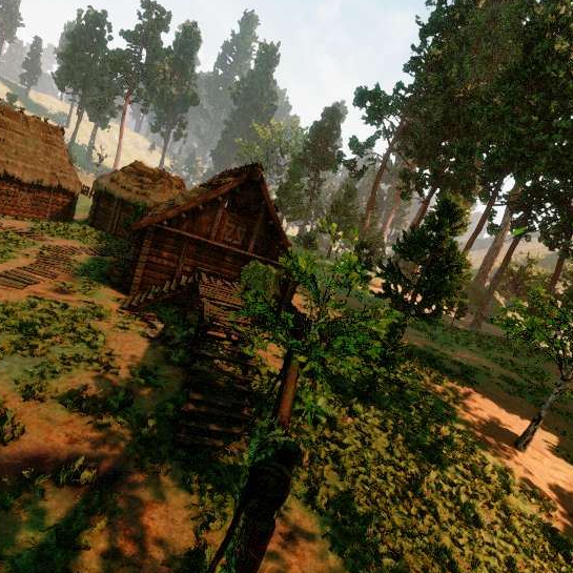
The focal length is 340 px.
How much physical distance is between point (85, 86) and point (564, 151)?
266 ft

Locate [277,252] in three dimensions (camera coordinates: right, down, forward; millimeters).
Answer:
(-507, -1841, 18611)

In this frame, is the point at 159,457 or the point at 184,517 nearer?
the point at 184,517

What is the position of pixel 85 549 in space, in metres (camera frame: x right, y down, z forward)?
(-3.16, 4.15, 5.31)

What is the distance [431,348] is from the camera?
73.5 ft

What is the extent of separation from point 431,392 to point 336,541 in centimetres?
986

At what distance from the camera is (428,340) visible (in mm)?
28752

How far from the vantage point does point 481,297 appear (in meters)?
44.5

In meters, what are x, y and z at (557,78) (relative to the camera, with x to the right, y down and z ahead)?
(23.01, -17.62, 28.39)

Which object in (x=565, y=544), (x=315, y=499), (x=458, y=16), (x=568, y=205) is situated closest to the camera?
(x=315, y=499)

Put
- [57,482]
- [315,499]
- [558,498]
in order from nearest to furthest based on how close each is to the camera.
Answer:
[57,482], [315,499], [558,498]

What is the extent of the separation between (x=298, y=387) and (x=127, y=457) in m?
5.78

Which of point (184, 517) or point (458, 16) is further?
point (458, 16)

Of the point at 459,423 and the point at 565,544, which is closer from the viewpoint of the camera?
the point at 565,544

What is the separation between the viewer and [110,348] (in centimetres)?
1060

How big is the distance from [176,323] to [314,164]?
175 ft

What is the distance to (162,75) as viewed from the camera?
71.5 metres

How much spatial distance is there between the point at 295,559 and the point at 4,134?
34.0 metres

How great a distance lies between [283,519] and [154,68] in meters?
82.9

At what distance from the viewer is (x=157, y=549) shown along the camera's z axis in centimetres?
561

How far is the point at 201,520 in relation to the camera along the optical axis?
633cm

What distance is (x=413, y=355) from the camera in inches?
743

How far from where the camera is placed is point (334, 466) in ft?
27.6
